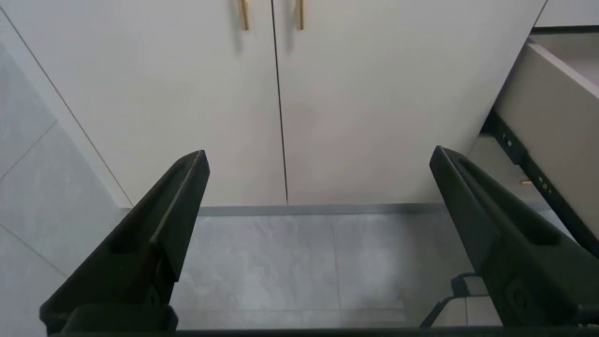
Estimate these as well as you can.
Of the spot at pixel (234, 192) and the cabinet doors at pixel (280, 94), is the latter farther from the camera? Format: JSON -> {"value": false}
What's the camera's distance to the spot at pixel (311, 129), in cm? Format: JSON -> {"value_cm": 60.4}
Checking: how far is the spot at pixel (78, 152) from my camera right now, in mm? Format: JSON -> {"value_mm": 623}
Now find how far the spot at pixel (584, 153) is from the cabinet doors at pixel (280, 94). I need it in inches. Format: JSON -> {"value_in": 17.9}
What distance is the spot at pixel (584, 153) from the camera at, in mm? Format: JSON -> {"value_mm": 410}
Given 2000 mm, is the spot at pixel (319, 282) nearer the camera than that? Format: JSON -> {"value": true}
